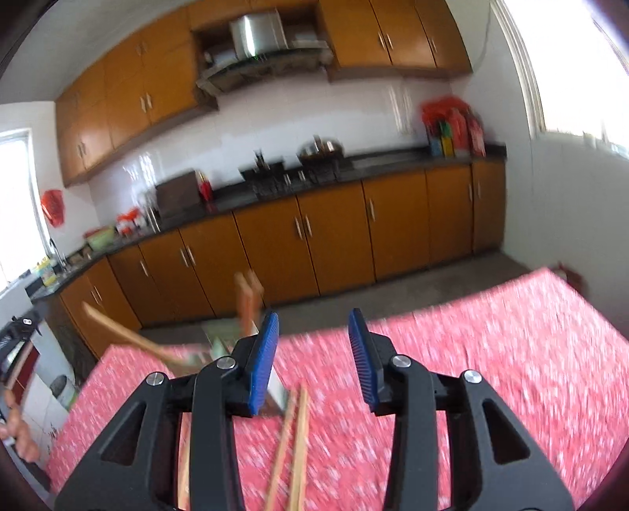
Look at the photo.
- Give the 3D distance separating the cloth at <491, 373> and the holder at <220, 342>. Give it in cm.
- 41.0cm or so.
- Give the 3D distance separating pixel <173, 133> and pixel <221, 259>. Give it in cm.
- 120.8cm or so.
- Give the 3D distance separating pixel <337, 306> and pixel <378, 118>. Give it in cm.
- 148.3cm or so.
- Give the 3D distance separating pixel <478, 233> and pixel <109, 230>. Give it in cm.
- 310.6cm or so.
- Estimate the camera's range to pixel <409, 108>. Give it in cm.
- I'd estimate 165.0cm.
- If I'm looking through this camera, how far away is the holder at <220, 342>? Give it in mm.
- The camera is 303mm from the holder at <220, 342>.
